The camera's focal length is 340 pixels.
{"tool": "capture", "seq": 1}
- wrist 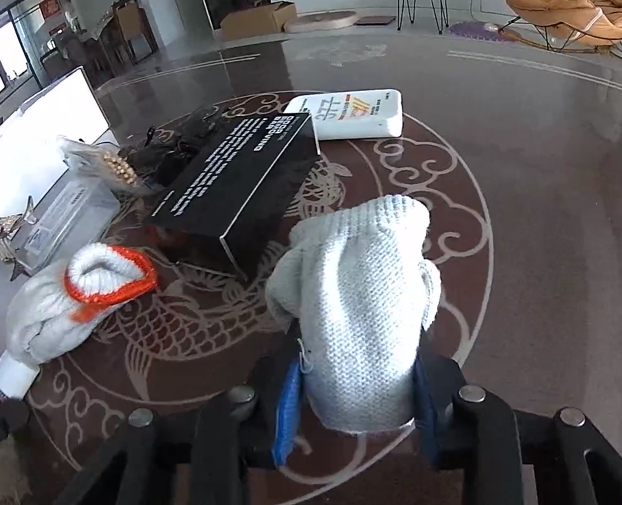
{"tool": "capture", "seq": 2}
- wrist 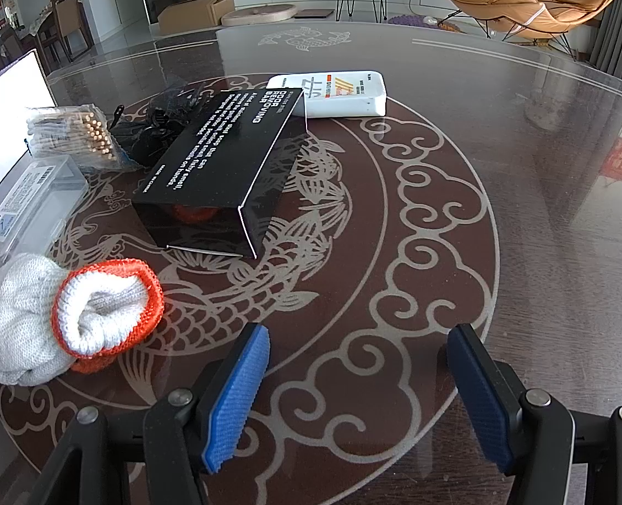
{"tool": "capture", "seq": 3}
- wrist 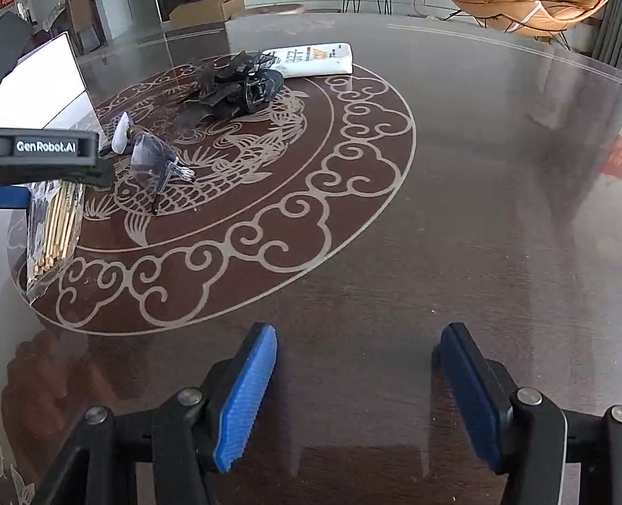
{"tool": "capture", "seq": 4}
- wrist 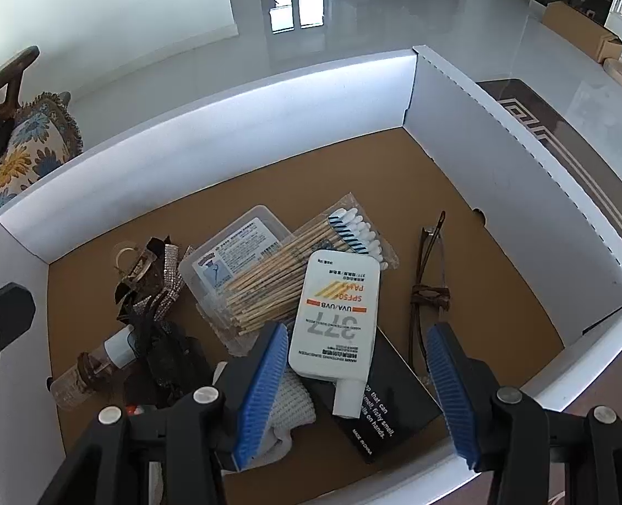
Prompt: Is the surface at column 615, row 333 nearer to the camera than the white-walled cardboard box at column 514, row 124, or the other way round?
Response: The surface at column 615, row 333

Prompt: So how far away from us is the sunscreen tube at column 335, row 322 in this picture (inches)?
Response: Around 7.7 inches

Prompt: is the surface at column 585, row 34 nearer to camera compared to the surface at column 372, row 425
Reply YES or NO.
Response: NO

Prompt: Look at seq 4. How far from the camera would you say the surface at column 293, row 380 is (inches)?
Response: Around 8.4 inches

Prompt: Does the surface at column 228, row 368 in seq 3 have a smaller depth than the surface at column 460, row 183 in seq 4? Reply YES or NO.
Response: YES

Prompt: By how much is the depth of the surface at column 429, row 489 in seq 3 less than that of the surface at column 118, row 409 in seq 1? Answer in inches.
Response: 1.9 inches

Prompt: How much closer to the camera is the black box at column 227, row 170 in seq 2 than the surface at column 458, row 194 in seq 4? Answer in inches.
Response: 6.1 inches

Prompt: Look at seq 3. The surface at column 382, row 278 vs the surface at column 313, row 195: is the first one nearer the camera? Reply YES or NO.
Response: YES

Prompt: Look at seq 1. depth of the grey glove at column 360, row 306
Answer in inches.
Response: Around 3.9 inches

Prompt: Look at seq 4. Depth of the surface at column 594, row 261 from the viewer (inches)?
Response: Around 6.5 inches

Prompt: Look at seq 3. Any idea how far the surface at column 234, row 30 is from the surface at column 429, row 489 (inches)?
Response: Around 21.6 inches

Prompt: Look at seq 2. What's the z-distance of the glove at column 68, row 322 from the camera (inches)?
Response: Around 3.7 inches

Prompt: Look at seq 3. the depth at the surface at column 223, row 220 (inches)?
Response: Around 6.8 inches

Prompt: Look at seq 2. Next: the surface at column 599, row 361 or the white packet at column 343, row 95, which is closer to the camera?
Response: The surface at column 599, row 361

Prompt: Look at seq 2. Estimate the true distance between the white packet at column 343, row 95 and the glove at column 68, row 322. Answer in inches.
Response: Around 8.0 inches

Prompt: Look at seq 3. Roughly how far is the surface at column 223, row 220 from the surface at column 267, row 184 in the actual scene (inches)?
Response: Around 1.3 inches

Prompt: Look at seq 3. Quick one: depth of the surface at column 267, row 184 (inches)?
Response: Around 7.3 inches

